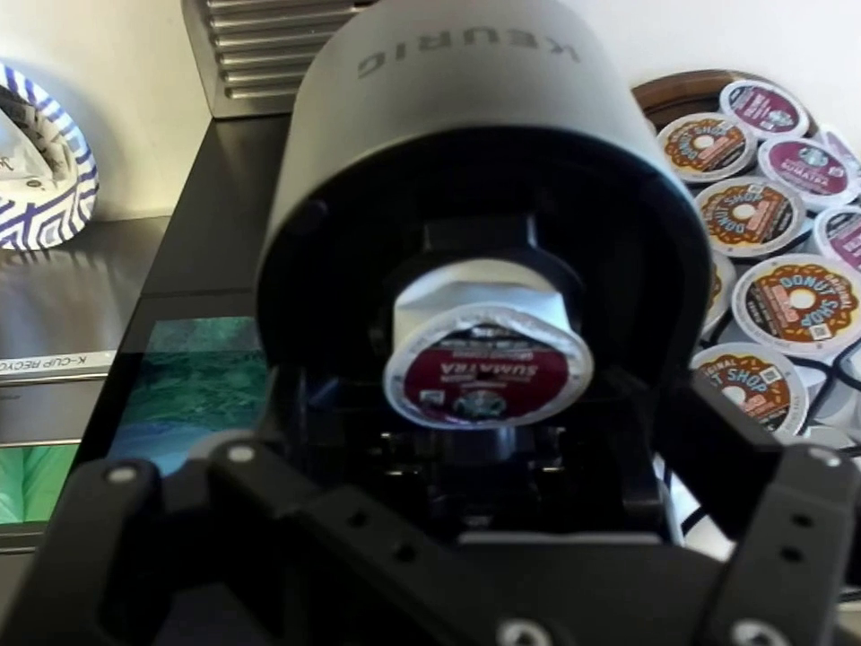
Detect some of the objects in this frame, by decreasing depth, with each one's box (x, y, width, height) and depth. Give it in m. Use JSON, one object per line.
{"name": "green plastic bag", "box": [22, 445, 56, 77], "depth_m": 0.489}
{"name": "brown wooden bowl", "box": [632, 69, 186, 67], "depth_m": 0.423}
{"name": "maroon coffee pod", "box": [719, 80, 90, 60], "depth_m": 0.390}
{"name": "silver metal vent", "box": [183, 0, 192, 118], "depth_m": 0.387}
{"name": "maroon coffee pod", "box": [758, 136, 99, 75], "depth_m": 0.340}
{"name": "silver Keurig coffee maker", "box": [257, 0, 453, 526], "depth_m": 0.159}
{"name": "maroon coffee pod", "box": [383, 259, 210, 172], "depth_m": 0.158}

